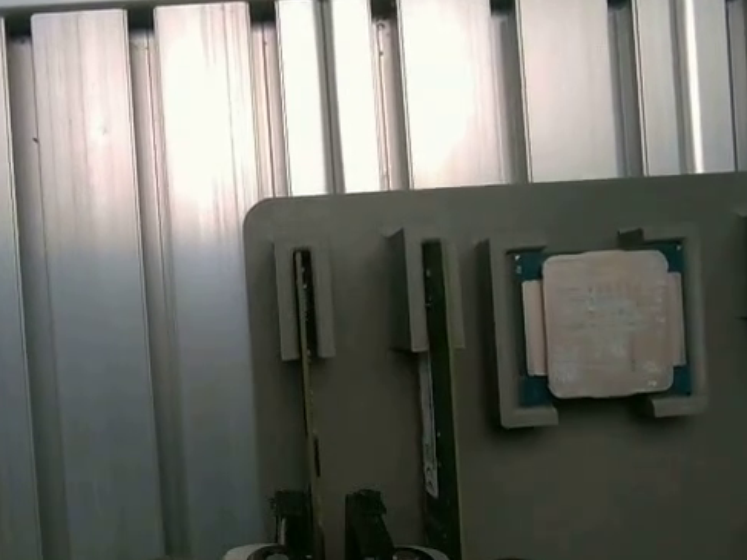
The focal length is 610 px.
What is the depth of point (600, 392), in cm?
17.8
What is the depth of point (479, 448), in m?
0.189
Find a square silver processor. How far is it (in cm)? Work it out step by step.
Pixel: (611, 318)
Opposite edges: (610, 250), (616, 396)
Size in the image = √((616 − 610)² + (396 − 250)²) = 146 px
Physical size ≈ 4.3 cm
Depth = focal length × physical size ÷ size in the image = 610 × 4.3 ÷ 146 = 18.0 cm
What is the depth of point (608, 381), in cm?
17.8
